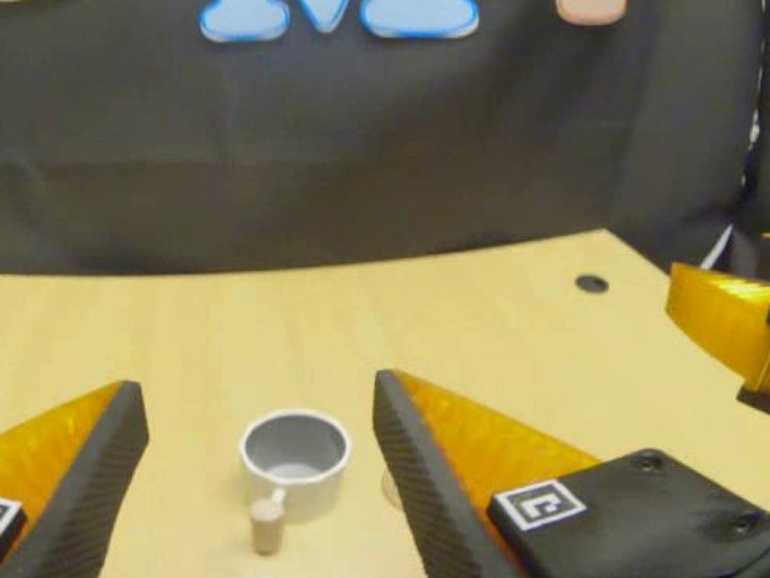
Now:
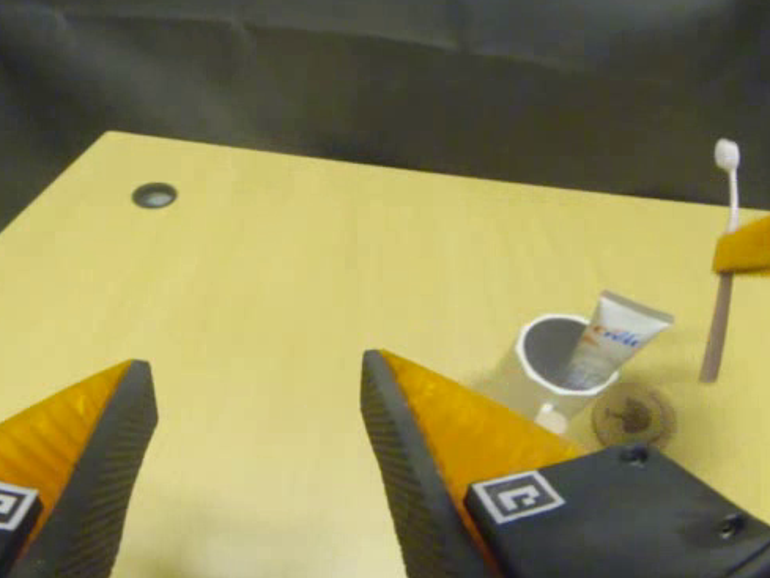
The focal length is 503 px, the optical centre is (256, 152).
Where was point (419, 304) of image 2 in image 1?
[198, 403]
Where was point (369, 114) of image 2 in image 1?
[154, 229]
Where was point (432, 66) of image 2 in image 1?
[201, 176]
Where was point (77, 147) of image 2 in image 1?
out of view
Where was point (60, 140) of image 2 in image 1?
out of view
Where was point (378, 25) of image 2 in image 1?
[143, 146]
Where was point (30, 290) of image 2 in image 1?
out of view
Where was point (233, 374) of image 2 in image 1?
hidden
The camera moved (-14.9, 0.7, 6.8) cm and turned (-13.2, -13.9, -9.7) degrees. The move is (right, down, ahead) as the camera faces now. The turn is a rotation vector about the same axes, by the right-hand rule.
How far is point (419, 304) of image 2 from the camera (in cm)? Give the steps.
Same point in image 1: (198, 403)
Lens distortion: too large to triangulate
Depth ≈ 48.5 cm
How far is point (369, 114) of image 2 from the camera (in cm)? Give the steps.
Same point in image 1: (154, 229)
Lens distortion: too large to triangulate
Depth ≈ 77.0 cm
